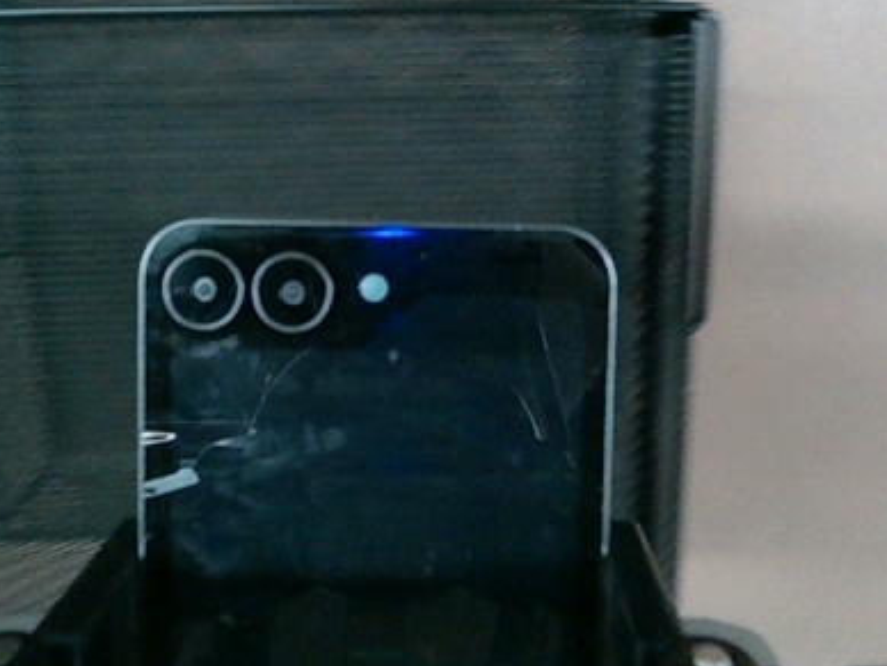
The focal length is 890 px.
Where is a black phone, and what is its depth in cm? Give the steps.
Position in the image: (376, 403)
Endpoints: (139, 480), (605, 483)
Size in the image = √((605 - 139)² + (483 - 480)²) = 466 px
Actual size ≈ 7.4 cm
Depth = focal length · actual size / size in the image = 890 · 7.4 / 466 = 14.1 cm
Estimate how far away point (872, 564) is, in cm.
41.7
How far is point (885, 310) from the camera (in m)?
0.391
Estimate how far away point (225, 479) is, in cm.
14.0
